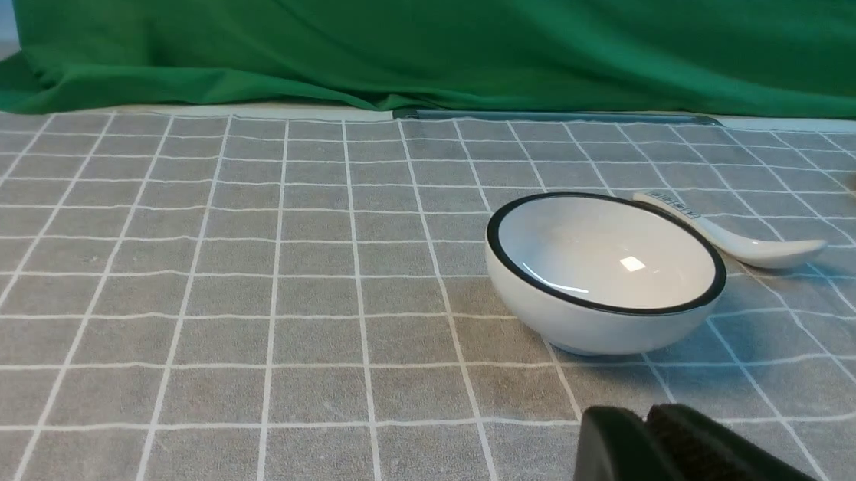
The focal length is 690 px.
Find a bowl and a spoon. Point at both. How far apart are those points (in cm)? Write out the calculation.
Bowl: at (608, 276), depth ≈ 38.0 cm
Spoon: at (772, 255), depth ≈ 41.8 cm
Difference across the image ≈ 11.2 cm
Depth difference = 41.8 - 38.0 = 3.8 cm
Straight-line distance = sqrt(difference across the image^2 + depth difference^2) = sqrt(11.2^2 + 3.8^2) = 11.8 cm
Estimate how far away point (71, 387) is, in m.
0.322
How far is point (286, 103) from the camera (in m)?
0.621
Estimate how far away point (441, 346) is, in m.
0.359
